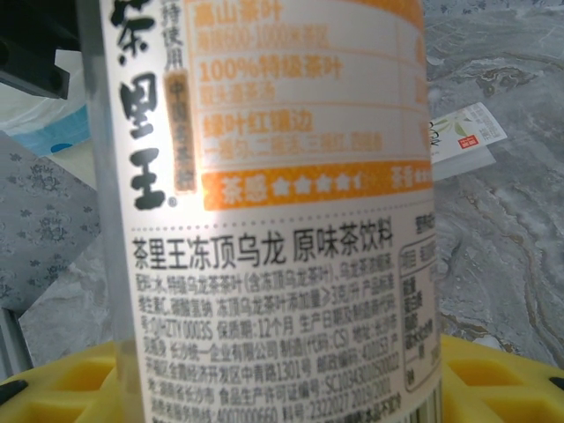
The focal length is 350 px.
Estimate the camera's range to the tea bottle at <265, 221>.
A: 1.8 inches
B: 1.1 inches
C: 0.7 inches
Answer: A
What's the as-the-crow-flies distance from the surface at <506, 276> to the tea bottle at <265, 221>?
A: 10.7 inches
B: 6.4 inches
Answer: A
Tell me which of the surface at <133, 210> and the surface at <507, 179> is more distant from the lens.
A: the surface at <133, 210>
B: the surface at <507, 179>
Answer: B
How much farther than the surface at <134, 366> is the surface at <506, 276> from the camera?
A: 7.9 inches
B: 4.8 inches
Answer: A
